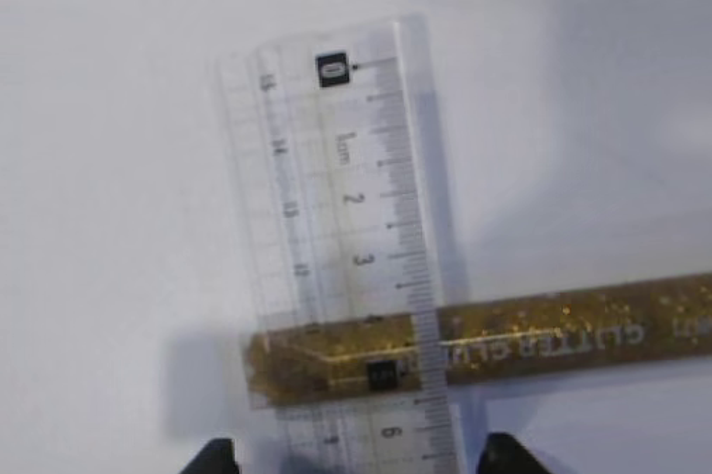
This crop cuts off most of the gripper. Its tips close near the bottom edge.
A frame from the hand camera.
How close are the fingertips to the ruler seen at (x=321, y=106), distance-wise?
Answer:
Looks like 6.0 centimeters.
